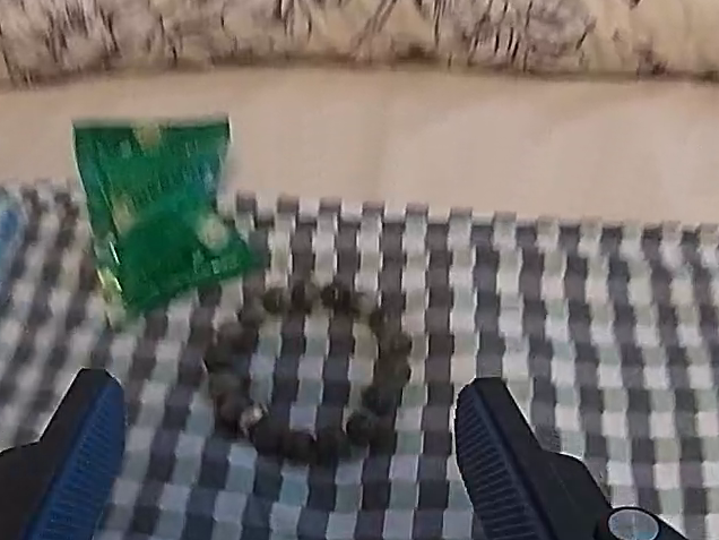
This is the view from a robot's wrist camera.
Check whether the width of the green packet located at (164, 239) is under 10 centimeters. Return a boolean.
Answer: True
What's the camera's distance to the green packet located at (164, 239)?
Answer: 28.1 centimeters.
